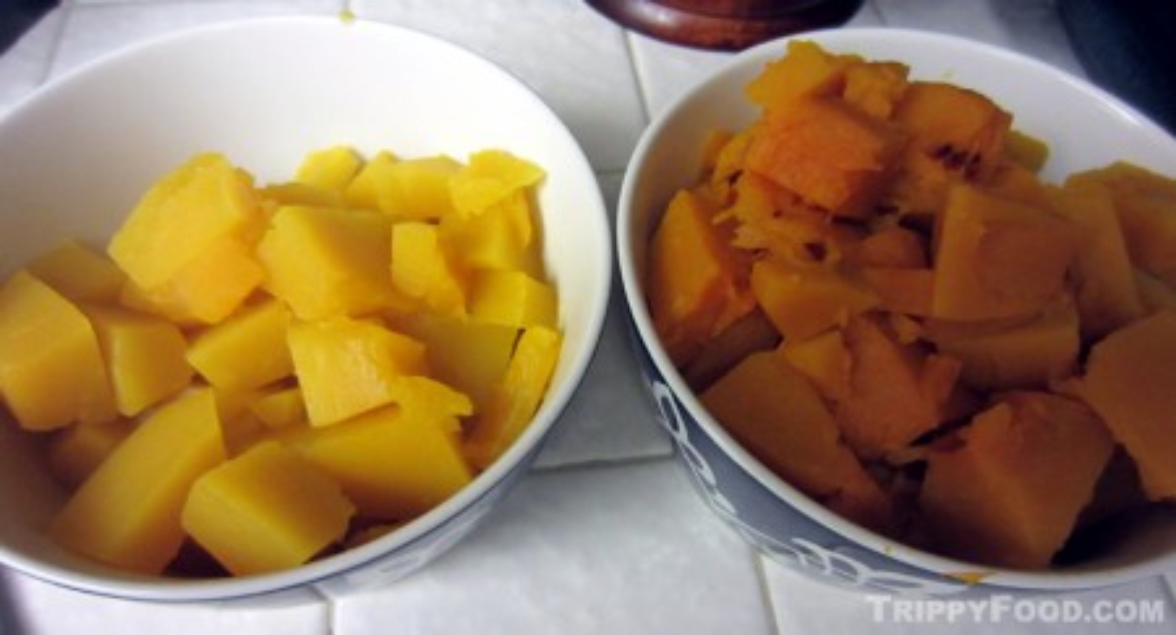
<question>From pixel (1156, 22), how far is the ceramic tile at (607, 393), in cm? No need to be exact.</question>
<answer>about 21 cm</answer>
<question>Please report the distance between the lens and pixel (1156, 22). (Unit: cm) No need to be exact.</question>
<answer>about 42 cm</answer>
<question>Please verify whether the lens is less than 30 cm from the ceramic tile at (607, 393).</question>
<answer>no</answer>
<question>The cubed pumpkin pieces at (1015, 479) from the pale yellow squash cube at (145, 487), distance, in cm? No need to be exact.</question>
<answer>about 19 cm</answer>
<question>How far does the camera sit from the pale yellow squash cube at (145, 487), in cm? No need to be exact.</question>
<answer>about 31 cm</answer>
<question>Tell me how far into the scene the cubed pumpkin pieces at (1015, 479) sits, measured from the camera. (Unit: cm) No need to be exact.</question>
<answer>about 30 cm</answer>
